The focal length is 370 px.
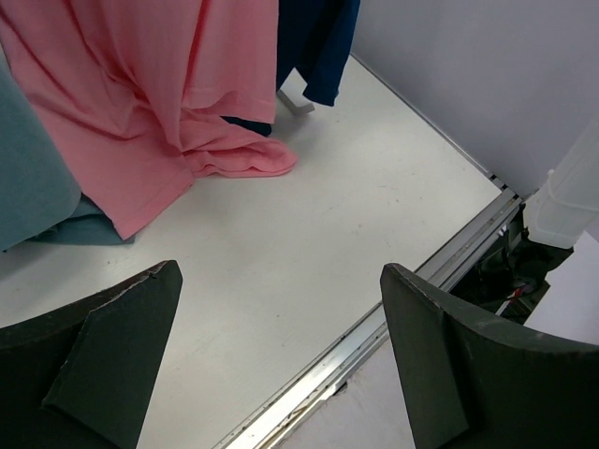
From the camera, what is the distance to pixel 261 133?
0.61 metres

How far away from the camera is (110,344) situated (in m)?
0.10

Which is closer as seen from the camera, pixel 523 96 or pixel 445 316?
pixel 445 316

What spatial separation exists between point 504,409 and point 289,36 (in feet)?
1.75

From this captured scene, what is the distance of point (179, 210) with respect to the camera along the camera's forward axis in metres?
0.51

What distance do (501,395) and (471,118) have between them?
32.73 inches

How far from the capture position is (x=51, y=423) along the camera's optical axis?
7.4cm

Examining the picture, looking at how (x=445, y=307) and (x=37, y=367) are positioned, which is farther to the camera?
(x=445, y=307)

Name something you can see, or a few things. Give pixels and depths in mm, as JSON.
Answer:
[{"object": "table", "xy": [239, 220], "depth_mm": 531}, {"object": "metal edge strip", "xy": [449, 262], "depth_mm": 596}]

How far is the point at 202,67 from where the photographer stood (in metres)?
0.41

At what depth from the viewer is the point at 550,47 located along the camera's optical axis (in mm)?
624

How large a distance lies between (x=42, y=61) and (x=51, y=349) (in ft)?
1.59

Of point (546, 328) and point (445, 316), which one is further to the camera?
point (546, 328)

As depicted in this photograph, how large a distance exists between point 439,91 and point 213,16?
59.2 centimetres

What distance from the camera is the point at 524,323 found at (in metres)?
0.57

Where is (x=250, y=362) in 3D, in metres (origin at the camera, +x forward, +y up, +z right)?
(0.432, -0.159, -0.050)

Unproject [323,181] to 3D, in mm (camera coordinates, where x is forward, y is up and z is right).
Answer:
(613, 77, 51)

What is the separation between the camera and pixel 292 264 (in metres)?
0.52
